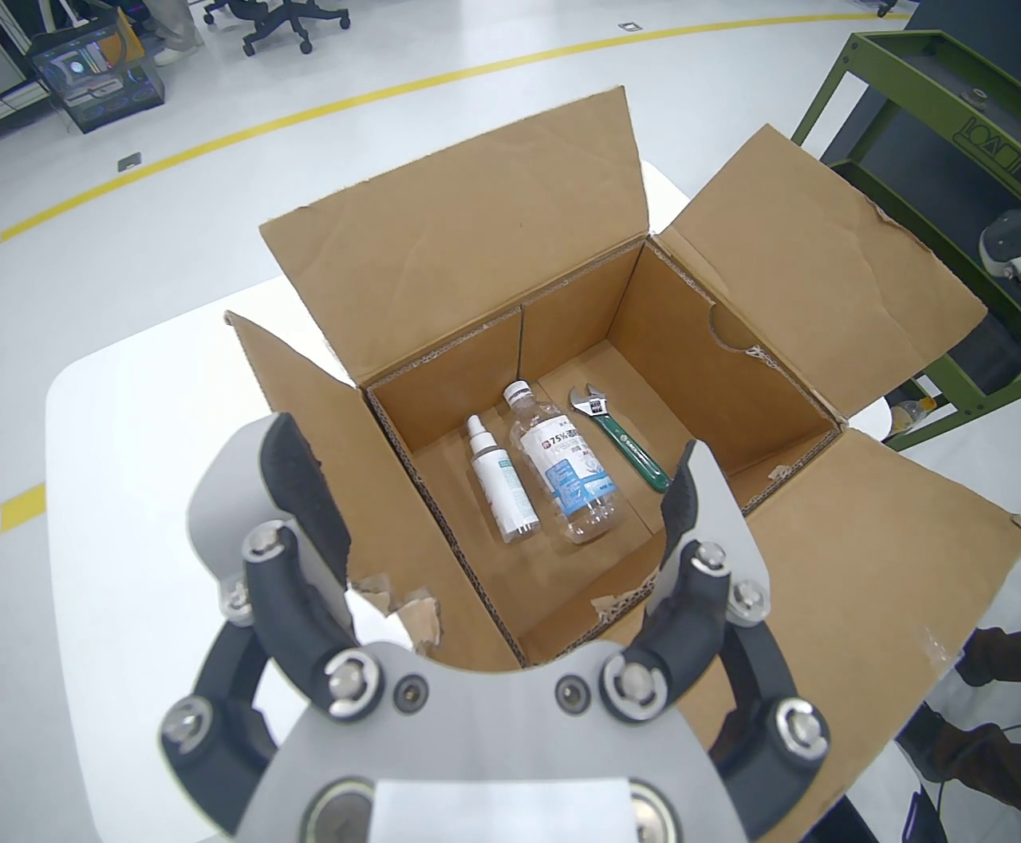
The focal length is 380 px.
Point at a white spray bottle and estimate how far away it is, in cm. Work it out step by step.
Pixel: (500, 486)
Edge pixels: (471, 415), (524, 536)
Span in the image = sqrt((524 - 471)^2 + (536 - 415)^2) = 132 px
True span: about 12.8 cm
Depth = focal length * true span / span in the image = 380 * 12.8 / 132 = 36.8 cm
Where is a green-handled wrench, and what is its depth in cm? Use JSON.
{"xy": [632, 449], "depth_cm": 38.5}
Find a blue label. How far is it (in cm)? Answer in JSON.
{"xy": [567, 469], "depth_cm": 34.3}
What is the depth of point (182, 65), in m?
1.98
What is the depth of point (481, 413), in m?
0.41
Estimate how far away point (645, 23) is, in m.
2.23
